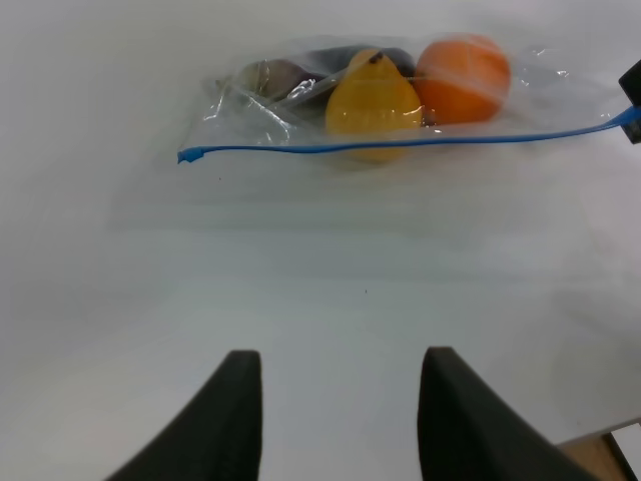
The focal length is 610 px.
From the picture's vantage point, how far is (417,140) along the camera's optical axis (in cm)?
45.8

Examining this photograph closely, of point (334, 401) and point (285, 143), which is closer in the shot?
point (334, 401)

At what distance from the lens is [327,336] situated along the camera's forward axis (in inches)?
14.07

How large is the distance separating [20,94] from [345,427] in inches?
14.35

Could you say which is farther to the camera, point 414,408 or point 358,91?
point 358,91

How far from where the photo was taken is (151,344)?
0.348 metres

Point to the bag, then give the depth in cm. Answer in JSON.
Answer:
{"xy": [372, 95], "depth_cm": 43.9}

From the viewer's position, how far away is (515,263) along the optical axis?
401 millimetres

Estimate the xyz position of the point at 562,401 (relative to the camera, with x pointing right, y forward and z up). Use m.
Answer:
(0.134, 0.339, -0.091)

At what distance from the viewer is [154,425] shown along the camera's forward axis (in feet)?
1.045

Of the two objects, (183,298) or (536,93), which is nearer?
(183,298)

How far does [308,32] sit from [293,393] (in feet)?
1.171

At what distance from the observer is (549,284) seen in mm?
391

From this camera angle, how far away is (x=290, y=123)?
0.457 meters

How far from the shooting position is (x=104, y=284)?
0.373 metres

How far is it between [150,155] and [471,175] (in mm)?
236

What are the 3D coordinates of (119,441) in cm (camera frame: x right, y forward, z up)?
(-10.1, 31.2, -10.4)

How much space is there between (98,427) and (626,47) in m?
0.550
